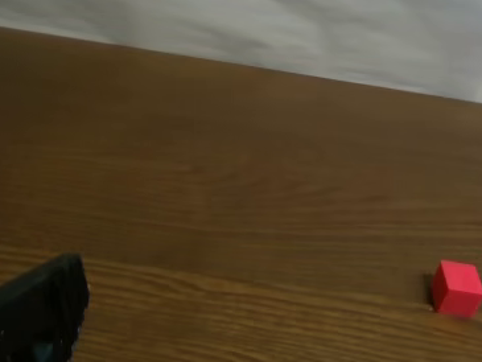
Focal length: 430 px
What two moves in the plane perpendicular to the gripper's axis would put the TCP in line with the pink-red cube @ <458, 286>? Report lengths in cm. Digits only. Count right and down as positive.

+11.0, +15.8

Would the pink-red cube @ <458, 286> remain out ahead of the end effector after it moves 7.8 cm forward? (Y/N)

Y.

